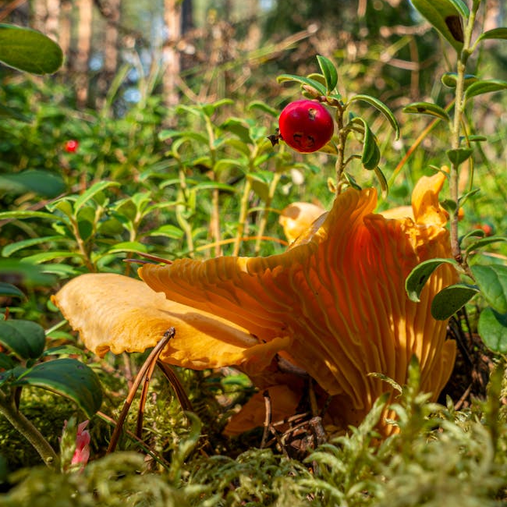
Guess the length of the orange mushroom cap at (295, 303).
Options: 12.6 centimetres | 1.3 centimetres | 2.7 centimetres | 5.8 centimetres
-> 5.8 centimetres
